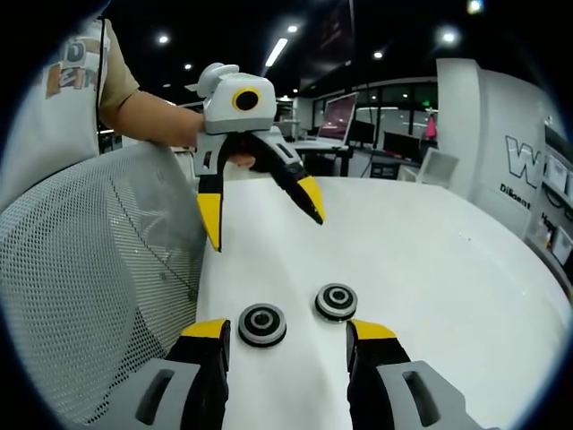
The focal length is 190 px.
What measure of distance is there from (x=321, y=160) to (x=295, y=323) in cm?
261.5

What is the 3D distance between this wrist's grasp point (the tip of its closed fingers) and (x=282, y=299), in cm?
7.2

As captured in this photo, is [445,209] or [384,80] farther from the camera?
[384,80]

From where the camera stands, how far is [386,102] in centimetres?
287.5

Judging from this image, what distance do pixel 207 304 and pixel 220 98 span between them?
21.3 centimetres

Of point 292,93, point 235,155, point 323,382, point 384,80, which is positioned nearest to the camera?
point 323,382

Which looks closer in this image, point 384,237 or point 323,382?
point 323,382

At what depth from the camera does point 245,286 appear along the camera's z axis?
21.0cm

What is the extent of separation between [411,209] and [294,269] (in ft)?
1.371

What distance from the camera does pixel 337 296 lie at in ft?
0.582

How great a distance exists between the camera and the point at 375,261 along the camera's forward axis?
10.13 inches

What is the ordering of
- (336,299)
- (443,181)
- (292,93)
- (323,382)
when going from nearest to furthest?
(323,382)
(336,299)
(443,181)
(292,93)

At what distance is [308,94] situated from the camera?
4.168 meters

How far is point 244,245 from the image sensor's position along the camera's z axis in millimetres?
281

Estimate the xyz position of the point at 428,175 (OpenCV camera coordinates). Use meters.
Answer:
(1.330, -0.499, 1.392)

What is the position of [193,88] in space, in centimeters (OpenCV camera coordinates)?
(-216.4, -317.7, 303.3)

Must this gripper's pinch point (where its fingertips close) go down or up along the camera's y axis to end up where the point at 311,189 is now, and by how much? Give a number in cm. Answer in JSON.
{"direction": "up", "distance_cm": 9.9}

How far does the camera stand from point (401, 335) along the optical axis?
14.7 centimetres

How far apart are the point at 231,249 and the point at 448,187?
7.009ft

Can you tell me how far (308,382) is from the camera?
0.373ft

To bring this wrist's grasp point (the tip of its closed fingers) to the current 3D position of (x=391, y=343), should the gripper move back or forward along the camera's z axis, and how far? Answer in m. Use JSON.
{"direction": "back", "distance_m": 0.059}

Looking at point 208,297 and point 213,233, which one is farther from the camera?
point 208,297

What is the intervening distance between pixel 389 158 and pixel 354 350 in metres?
2.247

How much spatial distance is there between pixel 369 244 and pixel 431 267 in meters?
0.118

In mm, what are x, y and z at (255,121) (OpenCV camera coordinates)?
(-36, -116, 182)

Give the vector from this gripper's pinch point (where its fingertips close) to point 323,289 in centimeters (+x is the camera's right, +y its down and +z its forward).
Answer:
(3.2, 0.3, 6.1)

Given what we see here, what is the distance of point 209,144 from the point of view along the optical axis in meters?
0.175
